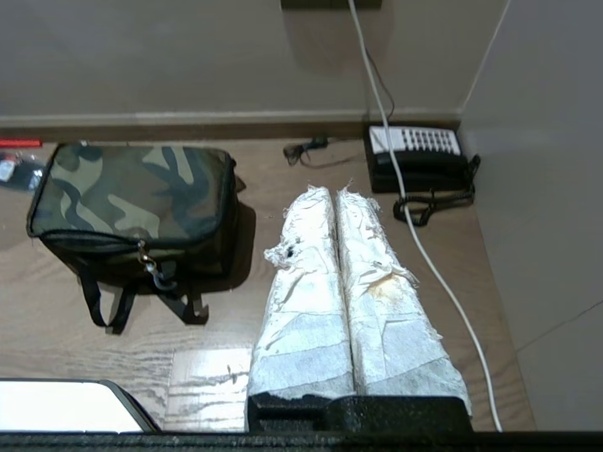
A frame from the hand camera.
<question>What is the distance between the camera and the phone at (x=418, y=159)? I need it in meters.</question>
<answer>Looks like 0.85m.</answer>
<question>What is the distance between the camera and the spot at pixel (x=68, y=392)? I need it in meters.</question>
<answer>Looks like 0.44m.</answer>
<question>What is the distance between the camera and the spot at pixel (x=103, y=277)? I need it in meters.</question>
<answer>Looks like 0.74m.</answer>
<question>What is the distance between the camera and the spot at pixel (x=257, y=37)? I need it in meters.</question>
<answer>Looks like 0.76m.</answer>
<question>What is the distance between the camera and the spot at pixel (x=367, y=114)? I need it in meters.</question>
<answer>Looks like 0.92m.</answer>
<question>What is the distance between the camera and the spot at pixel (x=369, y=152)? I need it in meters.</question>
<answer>Looks like 0.91m.</answer>
